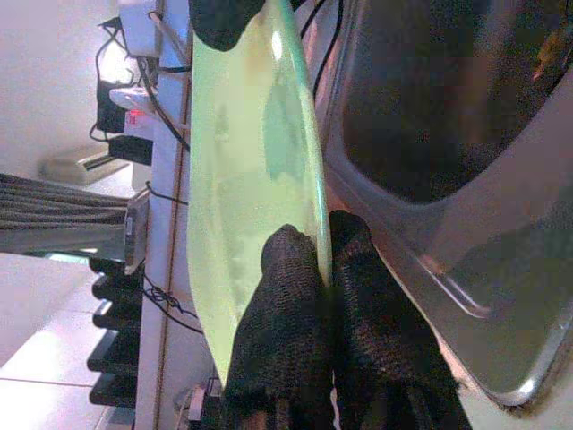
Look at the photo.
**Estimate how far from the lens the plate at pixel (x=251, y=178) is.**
Roughly 181 millimeters from the viewpoint.

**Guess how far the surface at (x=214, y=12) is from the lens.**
113 millimeters from the camera.

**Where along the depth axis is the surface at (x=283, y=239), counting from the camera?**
It's roughly 83 millimeters from the lens.

